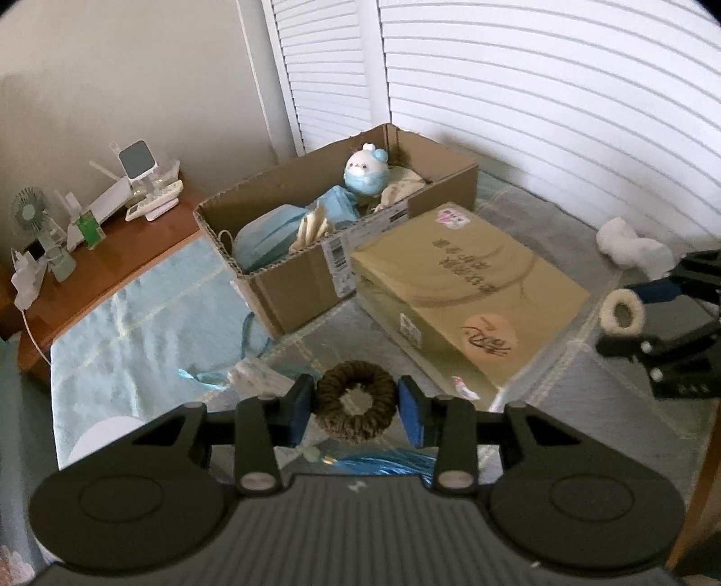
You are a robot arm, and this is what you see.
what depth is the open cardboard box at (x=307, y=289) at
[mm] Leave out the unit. 232
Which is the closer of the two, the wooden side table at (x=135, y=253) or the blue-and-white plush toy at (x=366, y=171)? blue-and-white plush toy
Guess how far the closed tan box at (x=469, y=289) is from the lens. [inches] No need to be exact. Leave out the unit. 7
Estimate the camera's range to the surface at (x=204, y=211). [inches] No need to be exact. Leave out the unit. 11
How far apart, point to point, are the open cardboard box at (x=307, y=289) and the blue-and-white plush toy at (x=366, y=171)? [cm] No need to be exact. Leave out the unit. 15
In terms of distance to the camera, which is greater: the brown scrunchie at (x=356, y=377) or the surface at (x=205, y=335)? surface at (x=205, y=335)
